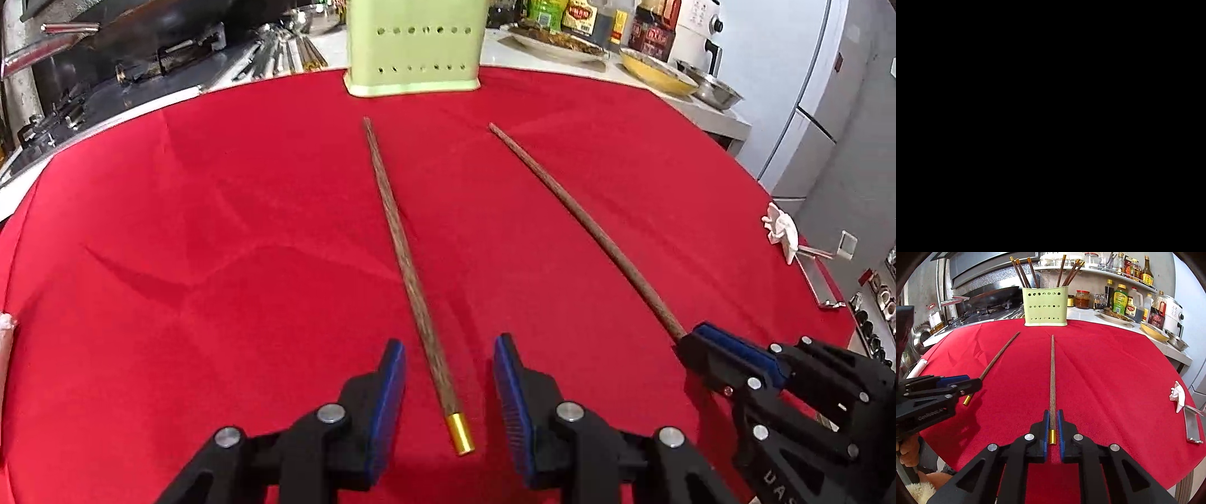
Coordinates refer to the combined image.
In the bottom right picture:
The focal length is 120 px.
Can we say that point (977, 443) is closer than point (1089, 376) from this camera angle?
Yes

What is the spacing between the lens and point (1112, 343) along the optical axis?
0.889ft

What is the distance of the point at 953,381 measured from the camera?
127mm

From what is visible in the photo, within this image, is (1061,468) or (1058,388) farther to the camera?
(1058,388)

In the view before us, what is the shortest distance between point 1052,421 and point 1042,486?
7.2 cm

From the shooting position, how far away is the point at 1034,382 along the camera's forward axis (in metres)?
0.172

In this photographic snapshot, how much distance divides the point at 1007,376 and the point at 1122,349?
0.269m

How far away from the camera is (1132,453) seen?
0.095 m

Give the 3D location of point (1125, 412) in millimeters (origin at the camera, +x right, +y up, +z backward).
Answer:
(96, -37, -134)

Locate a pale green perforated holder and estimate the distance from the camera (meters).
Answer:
(1045, 306), 0.307 meters

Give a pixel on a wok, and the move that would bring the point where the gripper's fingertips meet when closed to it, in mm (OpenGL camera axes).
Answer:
(993, 296), offset (-325, 515, -332)

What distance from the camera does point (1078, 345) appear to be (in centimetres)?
25.2

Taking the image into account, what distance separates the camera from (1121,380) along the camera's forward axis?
176 mm

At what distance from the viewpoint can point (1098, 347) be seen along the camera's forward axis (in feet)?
0.816

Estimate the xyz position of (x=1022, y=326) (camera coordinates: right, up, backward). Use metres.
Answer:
(-0.097, 0.191, -0.353)

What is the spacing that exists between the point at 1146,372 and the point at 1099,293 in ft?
2.406

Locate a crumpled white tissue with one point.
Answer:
(1177, 393)

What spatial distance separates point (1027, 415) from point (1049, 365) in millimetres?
99

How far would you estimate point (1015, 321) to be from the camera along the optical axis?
401 millimetres

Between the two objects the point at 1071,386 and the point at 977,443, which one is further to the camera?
the point at 1071,386
